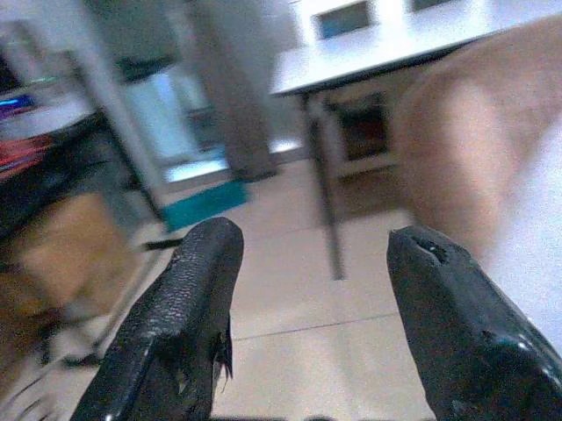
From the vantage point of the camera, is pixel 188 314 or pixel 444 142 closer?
pixel 188 314

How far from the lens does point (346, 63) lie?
37.05 inches

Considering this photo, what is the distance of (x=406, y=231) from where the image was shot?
3.65 inches

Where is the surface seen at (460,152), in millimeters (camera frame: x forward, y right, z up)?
(578, 280, 94)

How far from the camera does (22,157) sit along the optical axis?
3.041 feet

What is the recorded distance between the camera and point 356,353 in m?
0.985

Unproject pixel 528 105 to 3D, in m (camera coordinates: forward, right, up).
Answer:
(0.684, 0.460, 0.200)

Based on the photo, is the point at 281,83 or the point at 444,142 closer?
the point at 444,142

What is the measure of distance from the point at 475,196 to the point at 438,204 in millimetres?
57

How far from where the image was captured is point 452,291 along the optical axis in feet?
0.223

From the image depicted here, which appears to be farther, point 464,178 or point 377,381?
point 377,381

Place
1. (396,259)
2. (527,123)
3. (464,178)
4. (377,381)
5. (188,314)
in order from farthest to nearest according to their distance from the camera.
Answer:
(377,381) → (527,123) → (464,178) → (396,259) → (188,314)

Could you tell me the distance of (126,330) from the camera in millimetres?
60

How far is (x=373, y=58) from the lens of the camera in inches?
35.87

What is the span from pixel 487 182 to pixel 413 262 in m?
0.587

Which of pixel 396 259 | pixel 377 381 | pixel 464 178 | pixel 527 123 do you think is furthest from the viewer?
pixel 377 381

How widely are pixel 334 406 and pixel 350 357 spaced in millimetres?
136

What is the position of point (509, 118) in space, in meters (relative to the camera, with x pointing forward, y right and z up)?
(0.678, 0.422, 0.173)

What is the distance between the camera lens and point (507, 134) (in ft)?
2.211

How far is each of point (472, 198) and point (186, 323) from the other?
0.568 m

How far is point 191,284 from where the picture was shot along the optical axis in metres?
0.067
